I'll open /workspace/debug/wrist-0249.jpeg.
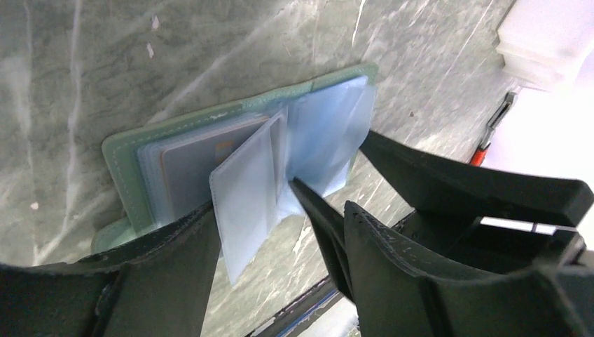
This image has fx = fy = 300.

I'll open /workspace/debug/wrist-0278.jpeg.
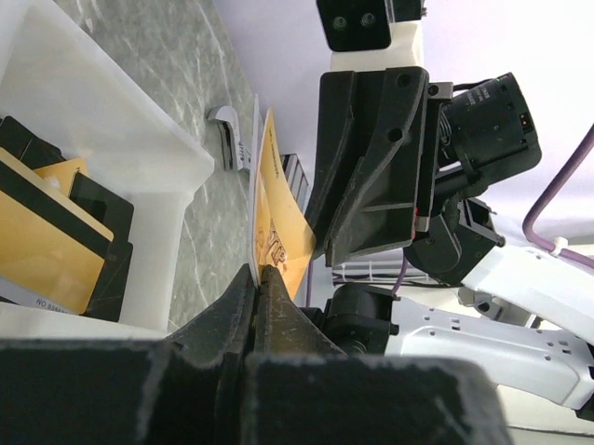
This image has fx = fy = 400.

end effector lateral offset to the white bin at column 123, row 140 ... 82 mm left
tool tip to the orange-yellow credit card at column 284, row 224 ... 23 mm
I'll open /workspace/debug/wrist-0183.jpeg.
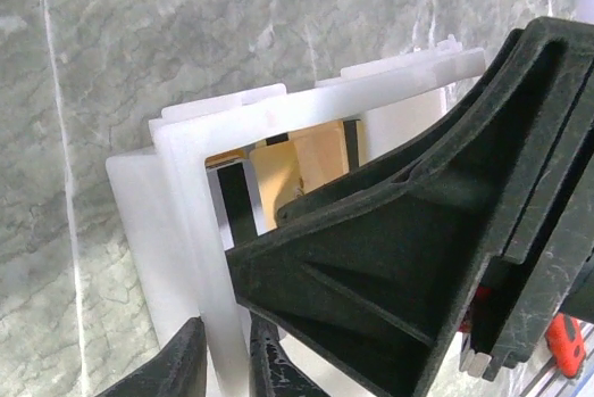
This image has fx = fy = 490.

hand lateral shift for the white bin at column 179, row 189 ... 12 mm left
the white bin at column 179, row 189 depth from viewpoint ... 123 mm
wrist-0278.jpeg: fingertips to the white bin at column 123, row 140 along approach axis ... 98 mm
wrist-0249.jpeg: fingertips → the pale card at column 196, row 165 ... 46 mm
